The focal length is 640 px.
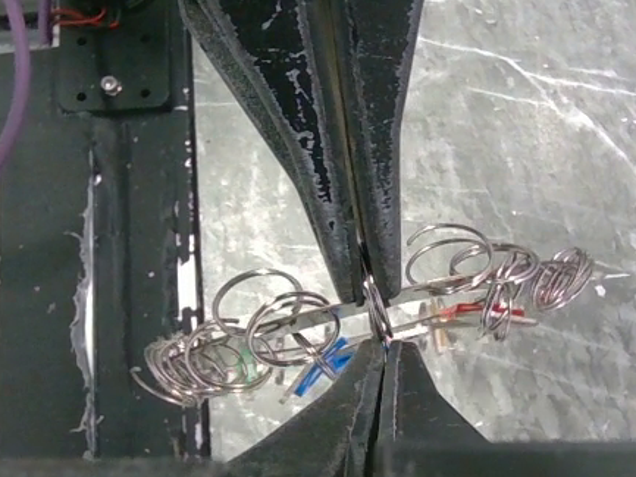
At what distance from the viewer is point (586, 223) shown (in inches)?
16.05

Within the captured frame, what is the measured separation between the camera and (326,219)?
0.12 metres

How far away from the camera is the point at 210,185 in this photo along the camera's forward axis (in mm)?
432

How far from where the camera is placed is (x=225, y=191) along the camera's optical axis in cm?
43.0

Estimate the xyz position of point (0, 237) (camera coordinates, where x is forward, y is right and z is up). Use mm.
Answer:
(427, -193, 0)

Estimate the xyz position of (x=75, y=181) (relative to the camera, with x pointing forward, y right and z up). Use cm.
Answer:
(43.4, -15.1, 3.5)

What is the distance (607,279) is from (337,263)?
0.33 metres

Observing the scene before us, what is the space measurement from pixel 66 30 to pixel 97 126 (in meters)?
0.07

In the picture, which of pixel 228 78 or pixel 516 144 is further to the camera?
pixel 516 144

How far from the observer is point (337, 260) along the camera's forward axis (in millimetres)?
128

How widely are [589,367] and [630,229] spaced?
9.9cm

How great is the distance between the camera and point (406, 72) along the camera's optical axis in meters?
0.11

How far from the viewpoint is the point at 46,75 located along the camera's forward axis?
0.45m

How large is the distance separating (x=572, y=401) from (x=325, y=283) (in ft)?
0.57

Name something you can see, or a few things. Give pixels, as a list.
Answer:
- keyring (281, 323)

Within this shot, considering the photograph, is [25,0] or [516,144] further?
[25,0]

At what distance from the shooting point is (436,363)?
0.39 meters

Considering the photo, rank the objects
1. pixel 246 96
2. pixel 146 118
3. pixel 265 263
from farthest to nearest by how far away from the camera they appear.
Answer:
pixel 146 118 → pixel 265 263 → pixel 246 96
